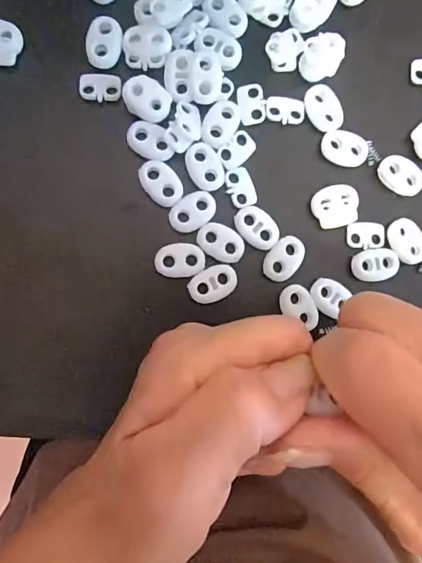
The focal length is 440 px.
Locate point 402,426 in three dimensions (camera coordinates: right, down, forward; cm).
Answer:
(5.1, 3.9, 11.6)

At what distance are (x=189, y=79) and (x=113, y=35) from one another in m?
0.039

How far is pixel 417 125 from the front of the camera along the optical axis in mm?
213

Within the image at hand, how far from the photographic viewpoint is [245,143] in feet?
0.675

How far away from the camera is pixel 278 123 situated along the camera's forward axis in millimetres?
207

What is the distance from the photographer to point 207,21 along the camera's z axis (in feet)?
0.663

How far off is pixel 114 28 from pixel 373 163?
0.444ft

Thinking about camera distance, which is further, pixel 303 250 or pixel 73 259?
pixel 73 259

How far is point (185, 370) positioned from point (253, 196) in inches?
4.13

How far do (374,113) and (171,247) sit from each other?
11.8 centimetres

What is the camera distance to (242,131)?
0.672 ft

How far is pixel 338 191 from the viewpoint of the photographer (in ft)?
0.676

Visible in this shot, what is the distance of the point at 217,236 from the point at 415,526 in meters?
0.132

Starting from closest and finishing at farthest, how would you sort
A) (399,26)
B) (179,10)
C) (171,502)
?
1. (171,502)
2. (179,10)
3. (399,26)

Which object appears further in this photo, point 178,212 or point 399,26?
point 399,26

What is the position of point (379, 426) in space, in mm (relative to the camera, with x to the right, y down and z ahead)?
(46, 40, 119)

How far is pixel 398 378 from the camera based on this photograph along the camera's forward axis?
118mm

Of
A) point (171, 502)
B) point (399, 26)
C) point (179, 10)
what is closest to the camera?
point (171, 502)

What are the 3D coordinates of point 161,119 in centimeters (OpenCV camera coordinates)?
(-2.2, -7.3, 19.7)

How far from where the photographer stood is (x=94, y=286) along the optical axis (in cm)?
24.9

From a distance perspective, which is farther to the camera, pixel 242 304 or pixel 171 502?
pixel 242 304

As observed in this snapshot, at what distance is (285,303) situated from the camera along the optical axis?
0.203 meters
